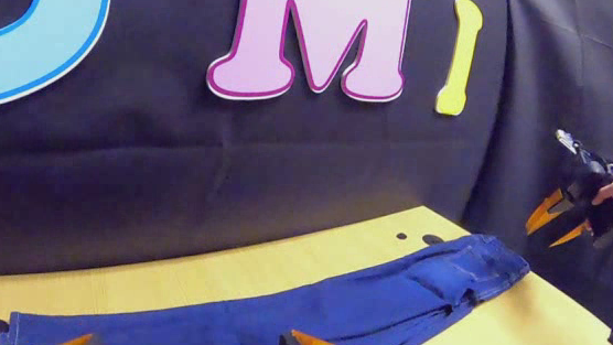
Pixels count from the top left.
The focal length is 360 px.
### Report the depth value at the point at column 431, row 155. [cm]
77.5

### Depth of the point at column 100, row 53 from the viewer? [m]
0.277

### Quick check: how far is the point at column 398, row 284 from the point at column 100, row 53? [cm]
59.1

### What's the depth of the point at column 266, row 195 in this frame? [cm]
53.0

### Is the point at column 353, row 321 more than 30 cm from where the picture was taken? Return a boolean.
True

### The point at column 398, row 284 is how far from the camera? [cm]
58.6

